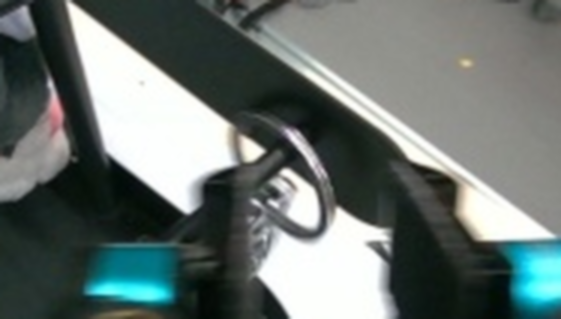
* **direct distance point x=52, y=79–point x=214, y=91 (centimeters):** 11
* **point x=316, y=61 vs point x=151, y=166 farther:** point x=316, y=61
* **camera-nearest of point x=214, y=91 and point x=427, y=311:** point x=427, y=311
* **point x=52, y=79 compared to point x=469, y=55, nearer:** point x=52, y=79
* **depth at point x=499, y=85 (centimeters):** 132
